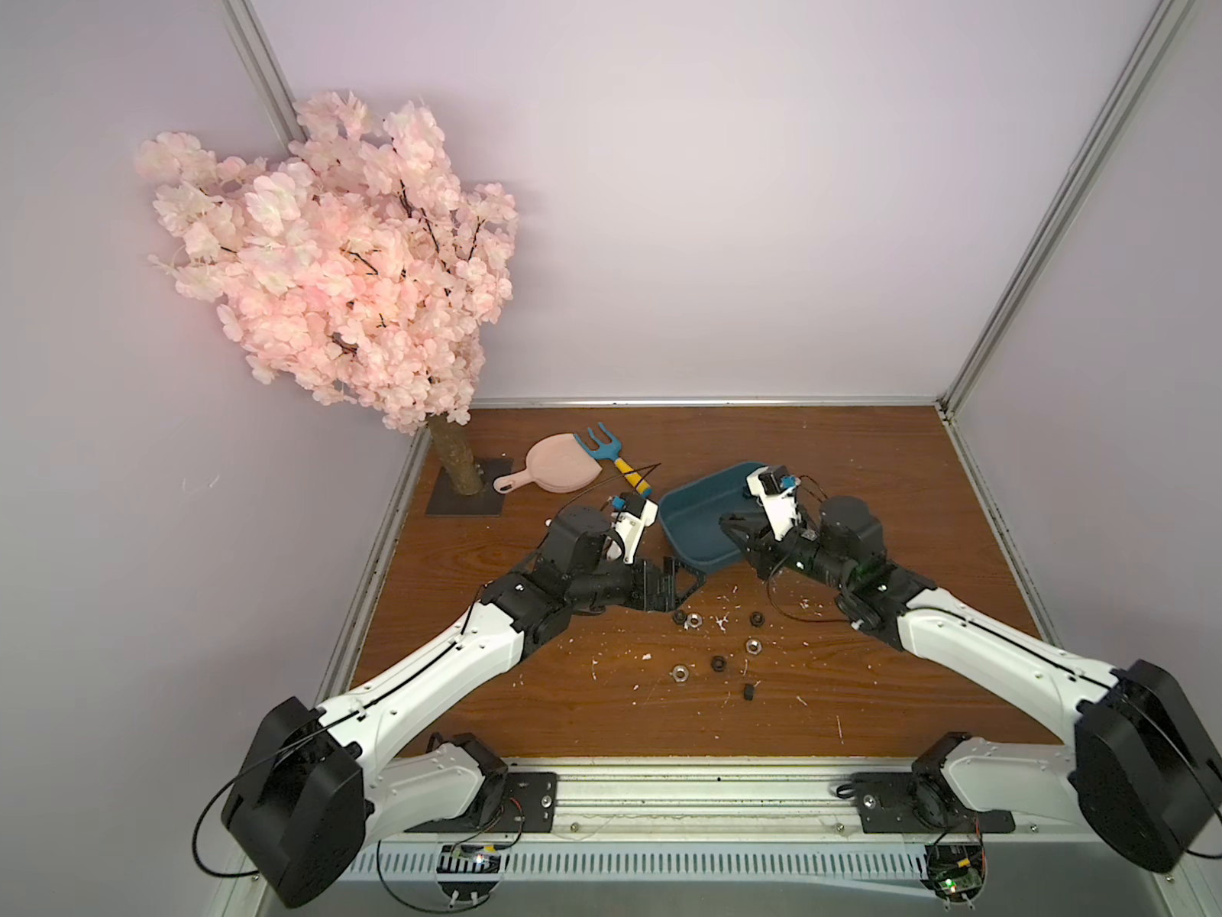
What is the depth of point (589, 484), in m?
1.09
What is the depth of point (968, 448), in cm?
121.1
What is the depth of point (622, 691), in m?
0.85
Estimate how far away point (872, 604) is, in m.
0.61
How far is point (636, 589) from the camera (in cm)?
69.2
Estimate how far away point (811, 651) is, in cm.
88.2
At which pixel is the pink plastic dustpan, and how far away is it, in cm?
(556, 463), 113.5 cm
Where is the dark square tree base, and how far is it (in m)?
(489, 500), 1.073 m
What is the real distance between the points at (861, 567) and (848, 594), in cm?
3.4
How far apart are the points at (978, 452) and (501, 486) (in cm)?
100.8
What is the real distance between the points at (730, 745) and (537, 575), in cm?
41.8
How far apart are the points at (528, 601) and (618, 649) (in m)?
0.35
